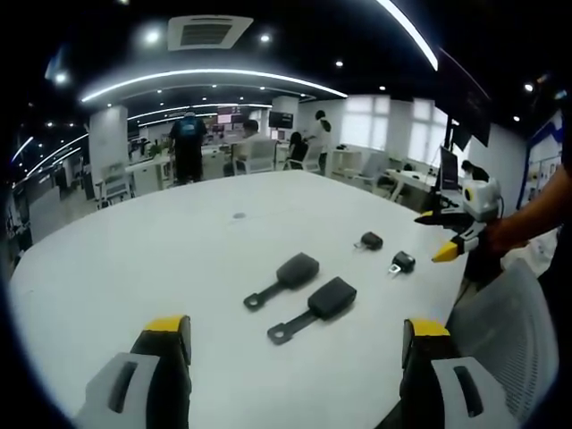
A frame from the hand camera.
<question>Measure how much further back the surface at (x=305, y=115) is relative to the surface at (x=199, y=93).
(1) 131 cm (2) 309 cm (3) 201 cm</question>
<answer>(3)</answer>
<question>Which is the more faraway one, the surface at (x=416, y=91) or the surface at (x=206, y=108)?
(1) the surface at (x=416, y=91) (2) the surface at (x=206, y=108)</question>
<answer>(2)</answer>
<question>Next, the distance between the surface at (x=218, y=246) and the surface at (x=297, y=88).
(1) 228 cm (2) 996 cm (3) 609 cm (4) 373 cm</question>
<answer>(3)</answer>
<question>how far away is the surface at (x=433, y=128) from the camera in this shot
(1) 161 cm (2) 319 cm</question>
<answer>(2)</answer>
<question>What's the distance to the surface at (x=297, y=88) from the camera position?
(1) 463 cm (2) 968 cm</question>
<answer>(1)</answer>
